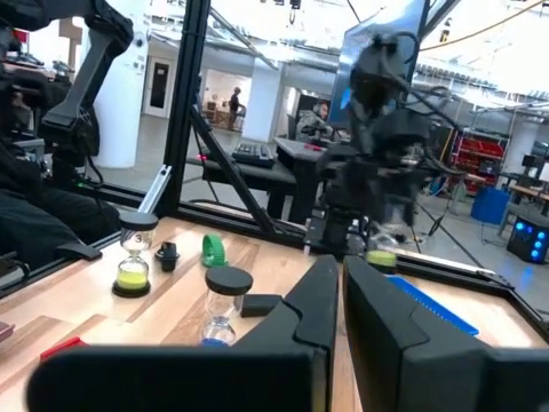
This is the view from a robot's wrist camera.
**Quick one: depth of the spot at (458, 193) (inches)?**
roughly 176.0 in

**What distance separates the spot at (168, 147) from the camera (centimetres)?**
roughly 77.7 cm

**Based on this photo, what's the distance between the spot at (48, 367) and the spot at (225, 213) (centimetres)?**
roughly 81.0 cm

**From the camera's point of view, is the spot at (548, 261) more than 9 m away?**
no

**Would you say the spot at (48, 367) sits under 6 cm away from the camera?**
yes

